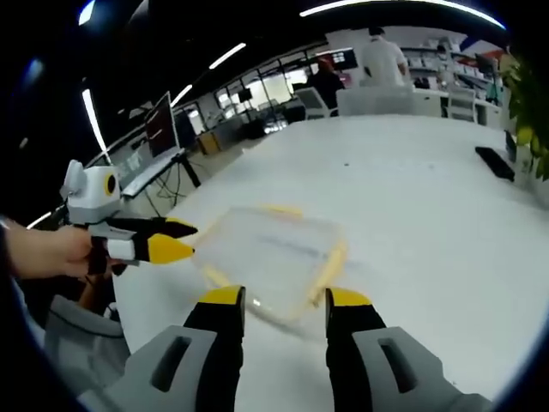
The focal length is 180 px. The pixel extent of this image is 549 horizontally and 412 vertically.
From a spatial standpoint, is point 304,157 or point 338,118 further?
point 338,118

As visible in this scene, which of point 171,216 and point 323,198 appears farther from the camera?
point 171,216

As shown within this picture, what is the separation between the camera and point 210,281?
250 mm

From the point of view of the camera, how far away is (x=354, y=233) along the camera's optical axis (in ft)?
0.801

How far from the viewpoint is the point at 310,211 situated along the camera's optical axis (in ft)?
1.029

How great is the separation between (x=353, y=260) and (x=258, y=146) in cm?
72.2

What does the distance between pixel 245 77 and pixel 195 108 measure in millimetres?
1781

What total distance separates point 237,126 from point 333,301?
207.87 inches

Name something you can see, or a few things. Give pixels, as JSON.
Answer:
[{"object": "latch", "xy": [331, 264]}]

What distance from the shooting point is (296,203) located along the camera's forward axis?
346 mm

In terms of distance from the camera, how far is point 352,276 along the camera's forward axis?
0.193 metres

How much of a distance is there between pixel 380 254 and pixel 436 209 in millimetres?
136

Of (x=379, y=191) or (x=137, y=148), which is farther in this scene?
(x=137, y=148)

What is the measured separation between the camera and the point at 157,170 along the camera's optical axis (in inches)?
21.06

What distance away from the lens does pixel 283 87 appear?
4388mm

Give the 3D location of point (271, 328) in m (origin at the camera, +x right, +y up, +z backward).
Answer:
(-0.012, -0.133, -0.171)

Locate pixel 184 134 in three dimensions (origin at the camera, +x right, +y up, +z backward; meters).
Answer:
(-2.813, 2.145, -4.416)

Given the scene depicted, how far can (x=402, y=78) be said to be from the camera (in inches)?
57.71
